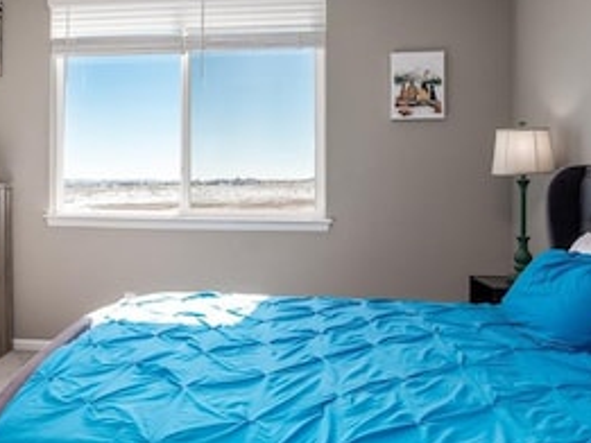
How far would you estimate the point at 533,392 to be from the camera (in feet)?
6.18

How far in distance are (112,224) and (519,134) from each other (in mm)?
2453

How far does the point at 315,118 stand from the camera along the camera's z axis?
4.22 m

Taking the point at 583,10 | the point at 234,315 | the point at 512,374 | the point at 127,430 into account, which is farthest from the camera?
the point at 583,10

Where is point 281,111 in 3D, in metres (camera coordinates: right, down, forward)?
(-0.12, -0.73, 4.21)

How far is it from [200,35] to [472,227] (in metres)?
2.11

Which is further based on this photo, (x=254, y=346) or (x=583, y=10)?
(x=583, y=10)

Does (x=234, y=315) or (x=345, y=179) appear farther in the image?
(x=345, y=179)

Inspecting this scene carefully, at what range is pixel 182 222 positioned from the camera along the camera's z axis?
4.17m

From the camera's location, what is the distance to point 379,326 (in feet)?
8.35

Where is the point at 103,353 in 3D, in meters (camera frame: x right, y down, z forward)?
(-0.62, 0.42, 1.96)

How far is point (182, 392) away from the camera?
168cm

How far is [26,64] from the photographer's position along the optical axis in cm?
399

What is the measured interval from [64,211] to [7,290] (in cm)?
66

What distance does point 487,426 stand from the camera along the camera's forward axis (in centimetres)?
161

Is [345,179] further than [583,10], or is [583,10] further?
[345,179]

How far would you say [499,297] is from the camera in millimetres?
3565

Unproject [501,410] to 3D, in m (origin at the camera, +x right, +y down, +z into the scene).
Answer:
(0.47, 0.45, 1.72)

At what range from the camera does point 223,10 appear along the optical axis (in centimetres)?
410

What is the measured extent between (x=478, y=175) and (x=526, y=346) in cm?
206

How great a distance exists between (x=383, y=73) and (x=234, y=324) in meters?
2.33

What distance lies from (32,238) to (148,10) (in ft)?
5.73

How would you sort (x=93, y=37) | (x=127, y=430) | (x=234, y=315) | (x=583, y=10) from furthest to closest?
(x=93, y=37)
(x=583, y=10)
(x=234, y=315)
(x=127, y=430)
